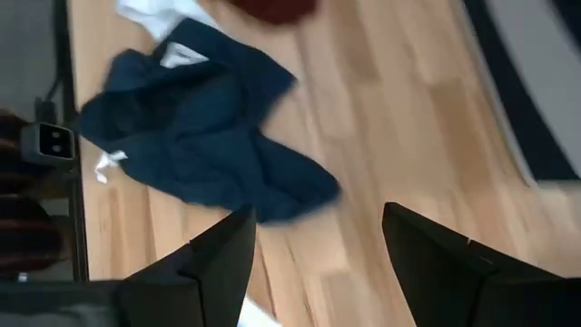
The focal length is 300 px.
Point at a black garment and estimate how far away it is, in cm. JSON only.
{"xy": [201, 136], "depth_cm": 31.1}
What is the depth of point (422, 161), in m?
0.308
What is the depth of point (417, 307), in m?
0.083
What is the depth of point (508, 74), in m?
0.306
